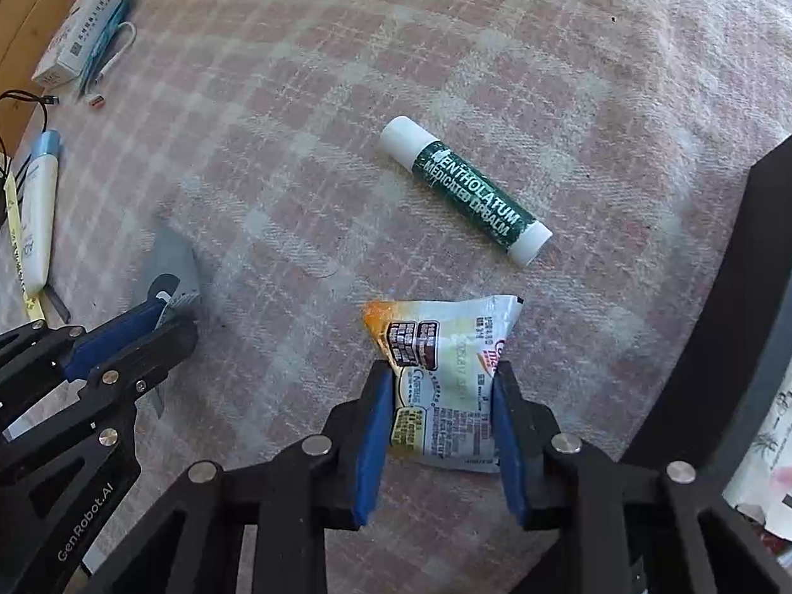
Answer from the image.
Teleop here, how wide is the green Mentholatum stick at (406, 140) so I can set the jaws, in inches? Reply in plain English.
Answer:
About 0.6 inches.
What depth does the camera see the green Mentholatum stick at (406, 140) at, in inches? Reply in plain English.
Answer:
5.3 inches or so.
